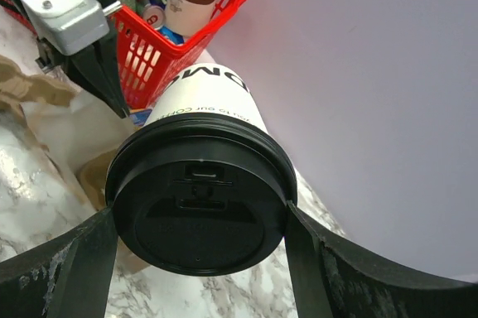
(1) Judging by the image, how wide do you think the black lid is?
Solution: Approximately 3.3 inches.
